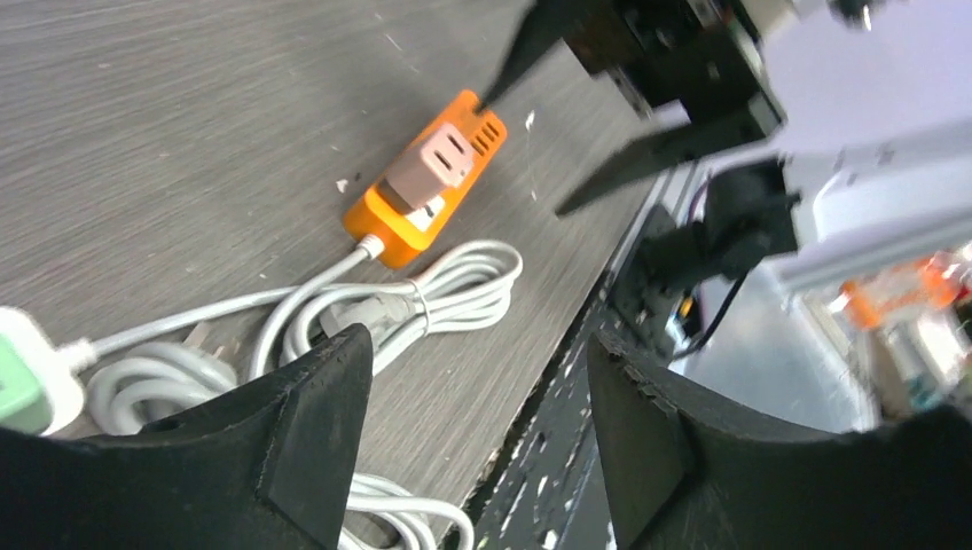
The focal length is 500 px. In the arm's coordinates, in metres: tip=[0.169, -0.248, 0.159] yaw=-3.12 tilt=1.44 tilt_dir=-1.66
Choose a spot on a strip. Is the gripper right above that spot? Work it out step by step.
Strip: at (405, 242)
Where the gripper would land: (302, 428)
Offset right in the image ~ 0.029 m
Offset up in the image ~ 0.106 m
Image right, in the arm's axes = (cos(yaw), sin(yaw)) = (cos(-3.12), sin(-3.12)) = (-1.000, -0.022)
Image up, in the arm's axes = (-sin(yaw), cos(yaw)) = (0.022, -1.000)
Move = offset right * image right + offset up * image up = 0.029 * (-1.000, -0.022) + 0.106 * (0.022, -1.000) = (-0.027, -0.107) m
Goal = tip + move = (0.169, -0.248) + (-0.027, -0.107) = (0.142, -0.355) m
Distance to move = sqrt((-0.027)**2 + (-0.107)**2) = 0.110 m
Lined up (within 0.02 m)? 0.110 >= 0.02, so no
